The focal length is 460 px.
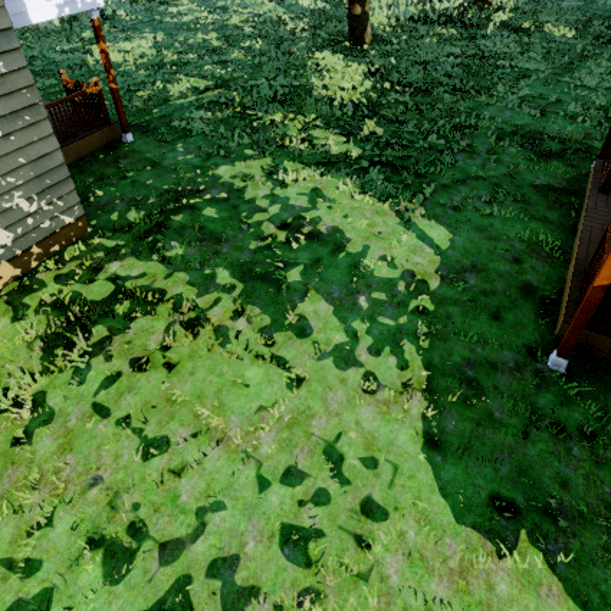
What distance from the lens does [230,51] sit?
50.1ft

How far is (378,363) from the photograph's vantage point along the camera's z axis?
6.10 m

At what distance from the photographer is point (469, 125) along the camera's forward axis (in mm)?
10981

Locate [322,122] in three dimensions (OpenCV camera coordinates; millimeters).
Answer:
(437, -4655, 11191)

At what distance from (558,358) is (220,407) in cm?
423

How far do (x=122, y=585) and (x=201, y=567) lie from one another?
27.6 inches

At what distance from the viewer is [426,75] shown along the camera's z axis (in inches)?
526

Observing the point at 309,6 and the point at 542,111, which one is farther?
the point at 309,6

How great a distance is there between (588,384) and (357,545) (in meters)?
3.48

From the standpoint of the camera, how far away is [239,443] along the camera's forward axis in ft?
17.6

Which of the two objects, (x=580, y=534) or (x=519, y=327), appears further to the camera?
(x=519, y=327)

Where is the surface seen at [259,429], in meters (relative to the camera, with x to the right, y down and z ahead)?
(-0.53, 1.38, 5.48)

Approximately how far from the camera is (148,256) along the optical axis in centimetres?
763

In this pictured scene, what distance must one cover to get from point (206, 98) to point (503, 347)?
10344 millimetres

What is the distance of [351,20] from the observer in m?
15.1

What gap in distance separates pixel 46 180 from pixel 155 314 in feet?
9.22

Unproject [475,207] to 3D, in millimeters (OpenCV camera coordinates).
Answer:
(3151, -1845, 8390)

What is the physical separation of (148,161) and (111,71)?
2062mm

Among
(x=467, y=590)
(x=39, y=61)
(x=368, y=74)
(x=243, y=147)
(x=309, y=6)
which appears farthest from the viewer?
(x=309, y=6)

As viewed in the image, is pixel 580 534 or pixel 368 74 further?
pixel 368 74

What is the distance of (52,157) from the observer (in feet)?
22.7

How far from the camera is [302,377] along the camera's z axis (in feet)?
19.5

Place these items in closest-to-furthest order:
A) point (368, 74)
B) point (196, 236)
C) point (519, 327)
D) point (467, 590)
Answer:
point (467, 590)
point (519, 327)
point (196, 236)
point (368, 74)
